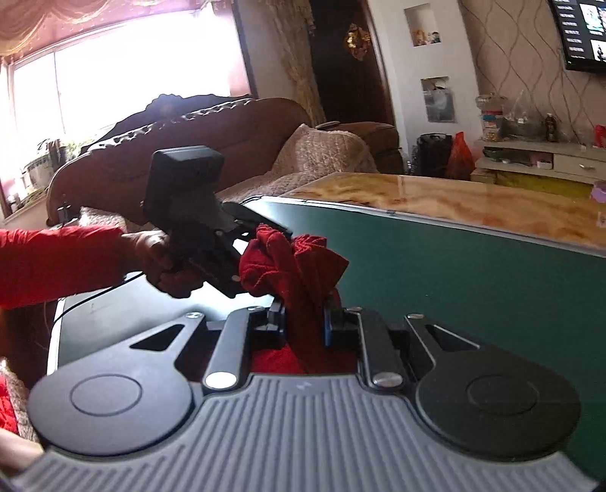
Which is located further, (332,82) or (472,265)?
(332,82)

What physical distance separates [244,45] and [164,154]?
258.2 centimetres

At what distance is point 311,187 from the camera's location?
79.2cm

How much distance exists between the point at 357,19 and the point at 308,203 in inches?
107.17

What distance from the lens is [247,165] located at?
1605 mm

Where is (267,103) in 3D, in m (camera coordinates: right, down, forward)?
(-0.257, -0.892, 1.762)

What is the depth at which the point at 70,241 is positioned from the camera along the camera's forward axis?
0.288 m

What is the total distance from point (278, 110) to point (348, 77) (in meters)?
1.458

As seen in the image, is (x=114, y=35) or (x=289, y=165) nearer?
(x=289, y=165)

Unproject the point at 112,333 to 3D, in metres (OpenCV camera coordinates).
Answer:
(-0.285, 0.147, 0.328)

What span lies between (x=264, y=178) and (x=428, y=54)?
159.3 centimetres

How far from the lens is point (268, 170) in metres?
1.649

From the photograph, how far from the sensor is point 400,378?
0.185 ft

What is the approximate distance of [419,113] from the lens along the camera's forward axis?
6.602 ft

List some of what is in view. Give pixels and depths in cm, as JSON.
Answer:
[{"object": "red garment", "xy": [299, 273], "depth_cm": 11.8}]

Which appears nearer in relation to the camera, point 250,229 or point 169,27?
point 250,229

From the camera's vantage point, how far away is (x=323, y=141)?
1.426 m

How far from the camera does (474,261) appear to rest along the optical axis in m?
0.314
